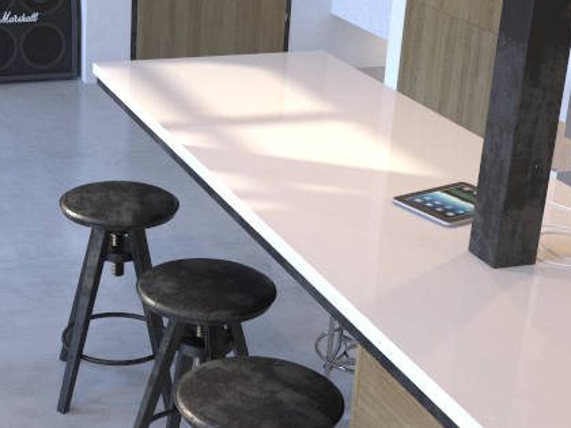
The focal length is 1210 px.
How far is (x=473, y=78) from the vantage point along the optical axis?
5128mm

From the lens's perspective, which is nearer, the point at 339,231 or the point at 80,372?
the point at 339,231

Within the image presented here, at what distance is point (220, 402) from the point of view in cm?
248

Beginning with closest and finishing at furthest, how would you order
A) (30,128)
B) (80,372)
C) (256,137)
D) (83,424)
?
1. (256,137)
2. (83,424)
3. (80,372)
4. (30,128)

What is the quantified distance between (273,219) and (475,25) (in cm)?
264

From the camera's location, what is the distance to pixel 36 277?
4459 mm

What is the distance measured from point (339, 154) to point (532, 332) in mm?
1019

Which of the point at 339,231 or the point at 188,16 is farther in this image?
the point at 188,16

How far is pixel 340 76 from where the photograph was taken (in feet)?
12.8

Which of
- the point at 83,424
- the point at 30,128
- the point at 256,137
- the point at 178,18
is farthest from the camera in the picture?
the point at 178,18

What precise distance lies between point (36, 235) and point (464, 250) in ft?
8.61

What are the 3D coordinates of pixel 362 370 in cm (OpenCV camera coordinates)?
(14, 30, 231)

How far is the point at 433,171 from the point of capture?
3075 millimetres

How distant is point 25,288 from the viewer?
4365 millimetres

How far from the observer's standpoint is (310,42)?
752 centimetres

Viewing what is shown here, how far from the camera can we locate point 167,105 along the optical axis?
3.49 metres

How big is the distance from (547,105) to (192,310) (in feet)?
3.15

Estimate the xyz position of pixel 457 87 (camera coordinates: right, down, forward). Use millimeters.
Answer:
(717, -533, 5244)

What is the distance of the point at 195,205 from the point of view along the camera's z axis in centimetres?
527

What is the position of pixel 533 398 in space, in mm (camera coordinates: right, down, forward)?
(401, 302, 2029)

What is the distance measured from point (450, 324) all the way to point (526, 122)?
44cm

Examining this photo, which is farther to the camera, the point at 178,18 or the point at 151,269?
the point at 178,18

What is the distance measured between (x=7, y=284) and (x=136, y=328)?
1.92ft
